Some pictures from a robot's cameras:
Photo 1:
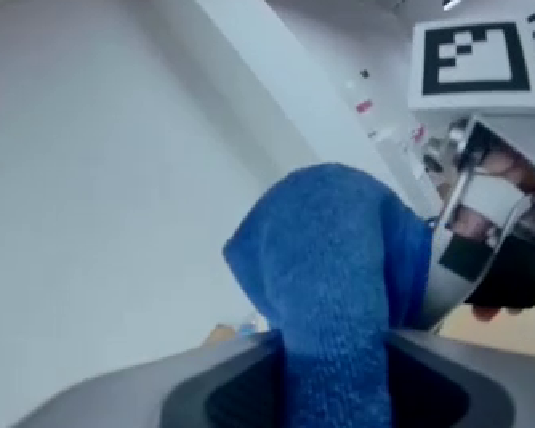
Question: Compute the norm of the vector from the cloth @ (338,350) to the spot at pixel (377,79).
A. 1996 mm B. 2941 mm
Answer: B.

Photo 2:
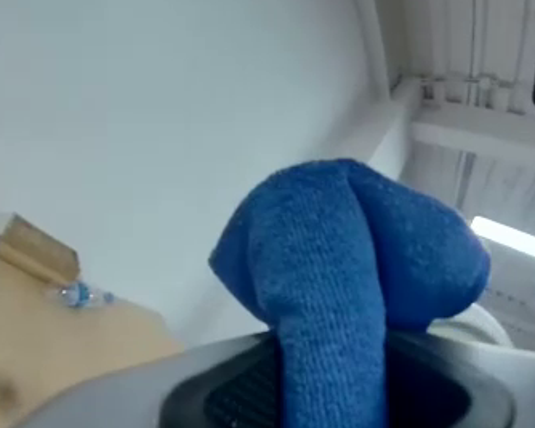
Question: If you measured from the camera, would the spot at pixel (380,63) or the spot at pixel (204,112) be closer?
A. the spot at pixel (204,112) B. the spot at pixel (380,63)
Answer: A.

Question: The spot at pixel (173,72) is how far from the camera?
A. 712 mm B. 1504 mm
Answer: A.

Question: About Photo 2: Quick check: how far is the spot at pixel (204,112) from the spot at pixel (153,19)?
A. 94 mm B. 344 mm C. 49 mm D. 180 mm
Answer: B.

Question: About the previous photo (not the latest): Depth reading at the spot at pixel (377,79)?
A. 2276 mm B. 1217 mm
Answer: A.

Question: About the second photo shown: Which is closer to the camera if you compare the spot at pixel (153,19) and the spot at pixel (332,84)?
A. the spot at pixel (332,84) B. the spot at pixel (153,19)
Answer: B.

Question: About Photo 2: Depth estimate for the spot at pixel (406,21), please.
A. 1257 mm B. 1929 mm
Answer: A.

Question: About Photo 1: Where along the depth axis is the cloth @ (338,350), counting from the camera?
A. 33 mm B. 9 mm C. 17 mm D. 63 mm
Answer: D.

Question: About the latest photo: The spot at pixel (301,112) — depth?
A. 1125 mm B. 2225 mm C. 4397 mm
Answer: A.

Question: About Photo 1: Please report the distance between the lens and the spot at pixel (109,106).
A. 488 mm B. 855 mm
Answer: B.

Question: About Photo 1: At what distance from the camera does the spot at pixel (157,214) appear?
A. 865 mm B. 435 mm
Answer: A.

